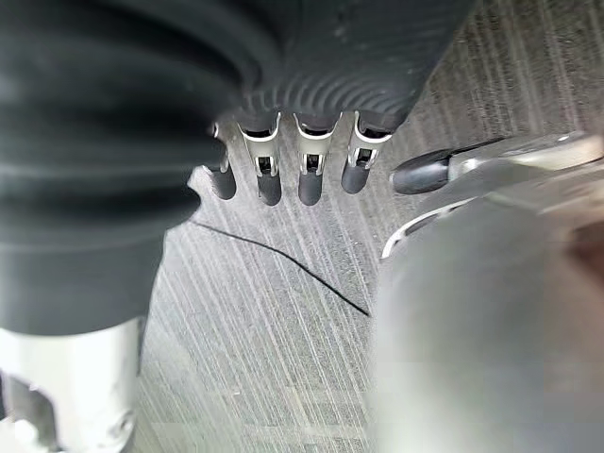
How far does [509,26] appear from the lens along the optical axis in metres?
0.467

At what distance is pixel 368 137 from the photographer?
0.478ft

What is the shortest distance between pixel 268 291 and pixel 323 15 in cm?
77.8

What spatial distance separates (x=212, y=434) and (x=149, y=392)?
310mm

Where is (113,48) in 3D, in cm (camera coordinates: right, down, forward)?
(-2.6, -2.9, 4.4)

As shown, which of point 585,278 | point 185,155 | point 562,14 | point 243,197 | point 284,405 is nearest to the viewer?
point 185,155

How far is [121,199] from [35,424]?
0.056 metres

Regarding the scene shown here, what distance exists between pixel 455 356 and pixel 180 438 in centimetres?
139.6

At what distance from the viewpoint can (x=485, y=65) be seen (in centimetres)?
49.3

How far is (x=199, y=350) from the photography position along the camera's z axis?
1.000 metres

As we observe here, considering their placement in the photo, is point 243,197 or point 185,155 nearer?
point 185,155

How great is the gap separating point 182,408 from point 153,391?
0.145m

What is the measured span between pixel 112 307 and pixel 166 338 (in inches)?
43.72

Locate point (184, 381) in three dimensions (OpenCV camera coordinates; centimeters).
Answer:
(-37.6, 50.5, 108.1)

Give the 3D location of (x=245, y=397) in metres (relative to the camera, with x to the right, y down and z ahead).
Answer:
(-0.139, 0.508, 0.975)

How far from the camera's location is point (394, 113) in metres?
0.099

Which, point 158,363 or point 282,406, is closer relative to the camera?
point 282,406

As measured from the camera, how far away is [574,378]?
0.320ft

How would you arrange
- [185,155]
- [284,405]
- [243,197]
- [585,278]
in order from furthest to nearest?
[284,405] → [243,197] → [585,278] → [185,155]

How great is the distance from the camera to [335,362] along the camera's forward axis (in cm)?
79.4

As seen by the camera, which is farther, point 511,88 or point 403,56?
point 511,88

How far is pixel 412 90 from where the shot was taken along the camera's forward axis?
8.8 cm

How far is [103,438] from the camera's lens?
7.9 centimetres
